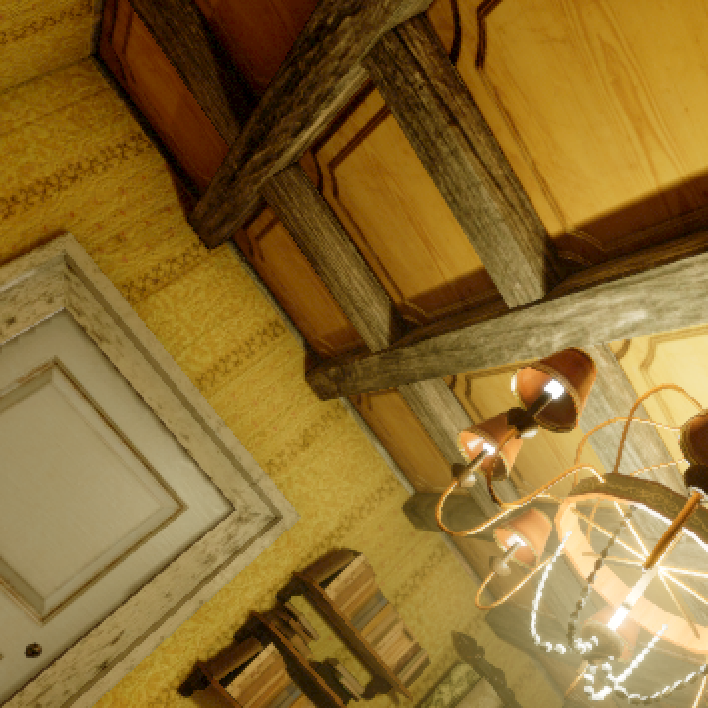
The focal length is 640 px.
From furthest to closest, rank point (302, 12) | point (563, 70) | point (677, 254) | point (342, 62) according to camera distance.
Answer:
point (302, 12) → point (342, 62) → point (563, 70) → point (677, 254)

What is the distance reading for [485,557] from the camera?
10.4 ft

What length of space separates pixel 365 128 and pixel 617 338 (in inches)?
37.9

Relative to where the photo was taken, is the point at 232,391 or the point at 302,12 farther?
the point at 232,391

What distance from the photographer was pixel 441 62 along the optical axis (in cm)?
155

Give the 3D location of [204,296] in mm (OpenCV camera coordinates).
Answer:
(-643, -236, 3034)

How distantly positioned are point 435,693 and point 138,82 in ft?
10.1

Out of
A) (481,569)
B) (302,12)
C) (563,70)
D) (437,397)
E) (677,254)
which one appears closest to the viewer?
(677,254)

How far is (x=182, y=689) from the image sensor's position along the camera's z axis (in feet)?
8.79

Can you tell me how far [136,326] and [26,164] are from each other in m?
0.73

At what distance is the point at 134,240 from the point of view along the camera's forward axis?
2.96 metres

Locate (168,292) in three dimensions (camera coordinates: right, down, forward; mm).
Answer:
(-780, -245, 2976)

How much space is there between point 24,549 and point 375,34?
2.29 metres

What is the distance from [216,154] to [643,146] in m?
1.86

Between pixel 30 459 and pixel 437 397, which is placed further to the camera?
pixel 30 459

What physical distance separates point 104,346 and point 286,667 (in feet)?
5.10

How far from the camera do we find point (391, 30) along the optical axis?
59.5 inches

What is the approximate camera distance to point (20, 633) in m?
2.59

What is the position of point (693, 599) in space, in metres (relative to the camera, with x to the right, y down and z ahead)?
(1.08, 0.78, 1.82)

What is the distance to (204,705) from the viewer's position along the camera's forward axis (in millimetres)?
2746

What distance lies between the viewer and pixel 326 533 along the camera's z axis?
308 cm

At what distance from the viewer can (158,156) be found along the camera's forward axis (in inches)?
120

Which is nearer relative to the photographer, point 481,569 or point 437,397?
point 437,397
